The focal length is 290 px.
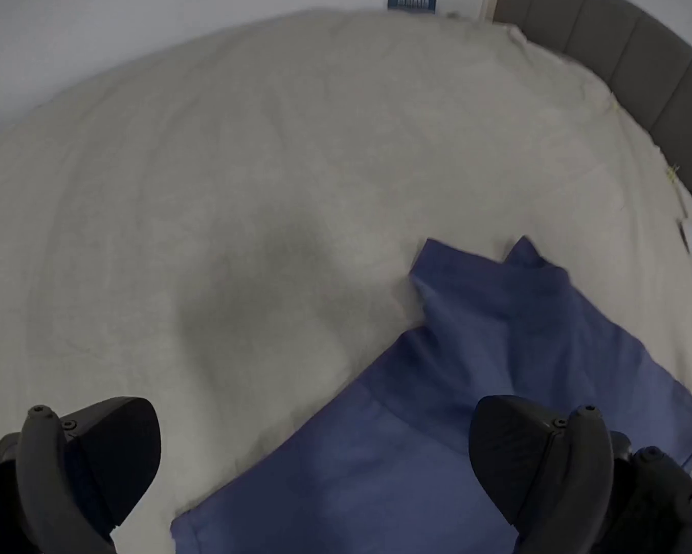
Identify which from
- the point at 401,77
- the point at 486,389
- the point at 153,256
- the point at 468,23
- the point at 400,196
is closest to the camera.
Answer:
the point at 486,389

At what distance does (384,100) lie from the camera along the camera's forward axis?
322mm

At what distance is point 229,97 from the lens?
317 millimetres

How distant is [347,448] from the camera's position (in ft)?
0.525

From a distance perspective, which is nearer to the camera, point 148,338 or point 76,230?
point 148,338

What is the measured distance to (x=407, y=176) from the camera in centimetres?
26.2

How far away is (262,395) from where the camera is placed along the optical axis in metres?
0.174

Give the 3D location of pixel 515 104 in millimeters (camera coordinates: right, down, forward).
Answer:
(269, -256, 347)

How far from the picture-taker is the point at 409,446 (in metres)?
0.162

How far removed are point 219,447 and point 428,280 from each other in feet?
0.613

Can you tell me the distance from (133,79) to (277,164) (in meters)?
0.461

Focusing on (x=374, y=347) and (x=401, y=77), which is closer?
(x=374, y=347)

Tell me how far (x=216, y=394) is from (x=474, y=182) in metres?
0.292

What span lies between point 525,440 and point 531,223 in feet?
0.828

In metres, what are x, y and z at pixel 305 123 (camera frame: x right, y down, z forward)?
(-0.043, -0.171, 0.291)

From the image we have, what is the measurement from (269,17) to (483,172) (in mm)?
737

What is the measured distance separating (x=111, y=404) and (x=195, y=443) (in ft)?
0.421

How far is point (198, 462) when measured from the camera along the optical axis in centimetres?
15.0

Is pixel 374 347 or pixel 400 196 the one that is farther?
pixel 400 196

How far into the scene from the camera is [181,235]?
0.219 metres

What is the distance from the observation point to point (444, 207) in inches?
9.81

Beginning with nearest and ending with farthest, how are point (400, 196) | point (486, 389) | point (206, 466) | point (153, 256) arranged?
point (206, 466), point (486, 389), point (153, 256), point (400, 196)

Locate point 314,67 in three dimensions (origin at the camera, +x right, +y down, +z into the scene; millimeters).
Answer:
(-41, -317, 362)
